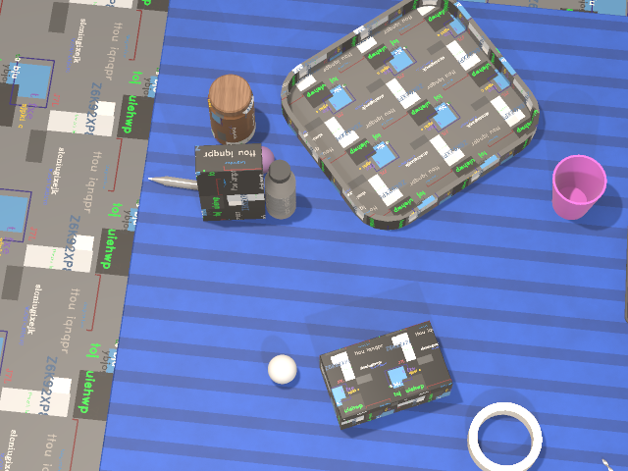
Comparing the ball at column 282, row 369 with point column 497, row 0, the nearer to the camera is the ball at column 282, row 369.
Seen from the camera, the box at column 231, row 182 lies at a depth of 2.27 m.
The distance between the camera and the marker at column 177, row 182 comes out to 2.41 m.
